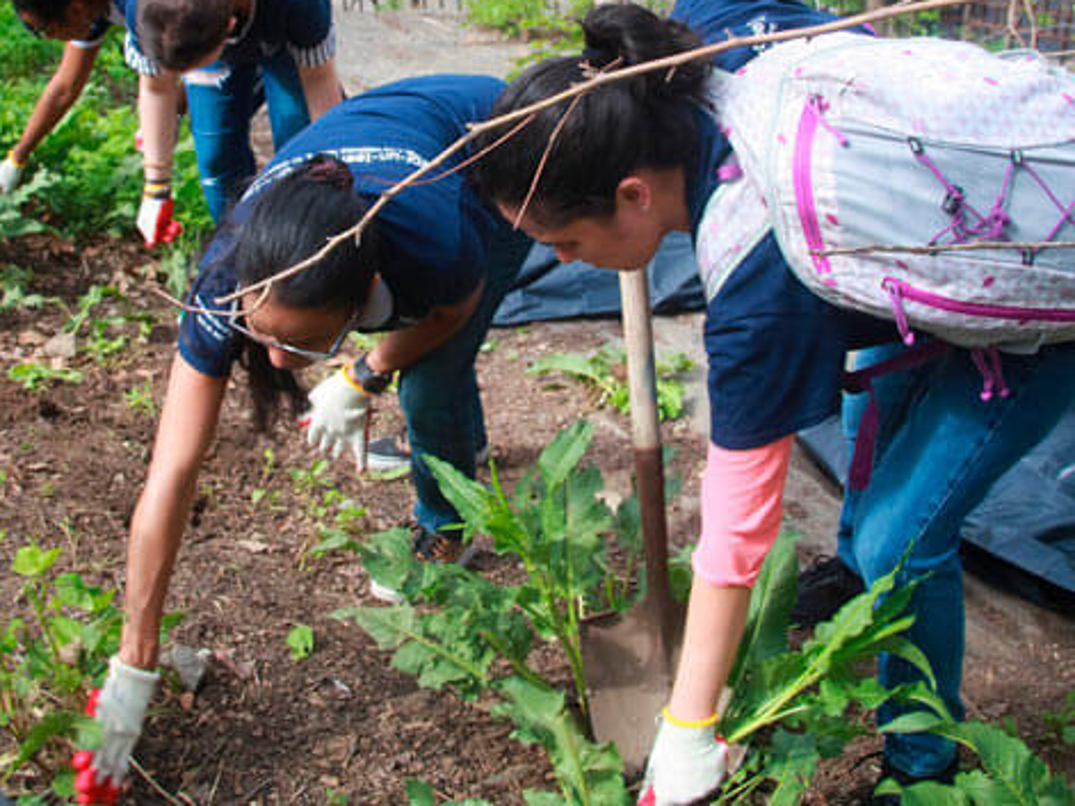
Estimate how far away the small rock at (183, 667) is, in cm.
246.8
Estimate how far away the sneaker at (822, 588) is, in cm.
272.7
